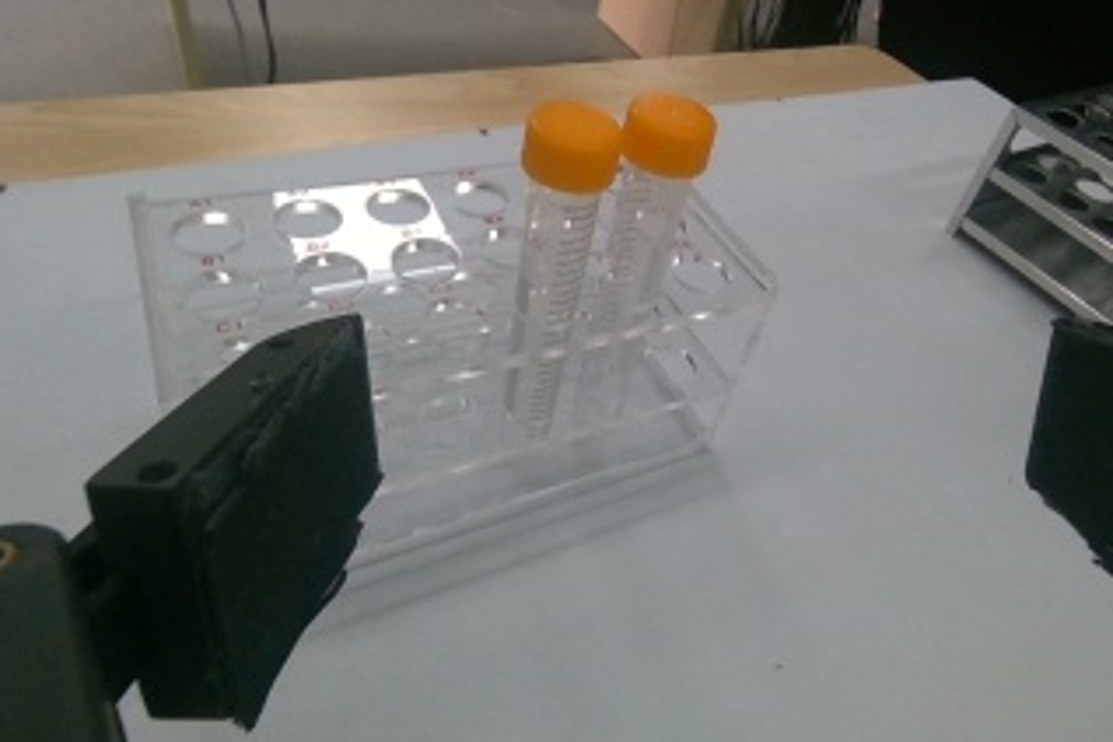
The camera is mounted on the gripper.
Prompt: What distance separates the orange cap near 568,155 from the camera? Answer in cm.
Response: 15.5 cm

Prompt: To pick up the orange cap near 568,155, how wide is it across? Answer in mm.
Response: 19 mm

